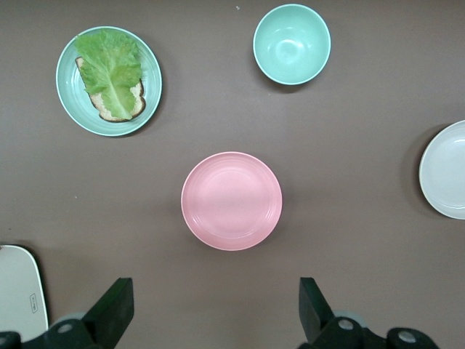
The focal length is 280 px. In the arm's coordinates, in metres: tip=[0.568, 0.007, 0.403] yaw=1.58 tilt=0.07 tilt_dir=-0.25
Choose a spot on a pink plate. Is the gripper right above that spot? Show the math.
Pink plate: at (231, 198)
Going straight down, the gripper lands at: (233, 176)
Error right in the picture ~ -0.004 m
Error up in the picture ~ -0.044 m
Picture right, in the arm's axes = (cos(yaw), sin(yaw)) = (cos(1.58), sin(1.58)) = (-0.009, 1.000)
Picture up, in the arm's axes = (-sin(yaw), cos(yaw)) = (-1.000, -0.009)
Move = error right * picture right + error up * picture up = -0.004 * (-0.009, 1.000) + (-0.044) * (-1.000, -0.009) = (0.044, -0.004) m
New position = tip + move = (0.568, 0.007) + (0.044, -0.004) = (0.612, 0.003) m
Distance to move = sqrt(0.044**2 + (-0.004)**2) = 0.044 m
Lined up (within 0.02 m)? 0.044 >= 0.02, so no
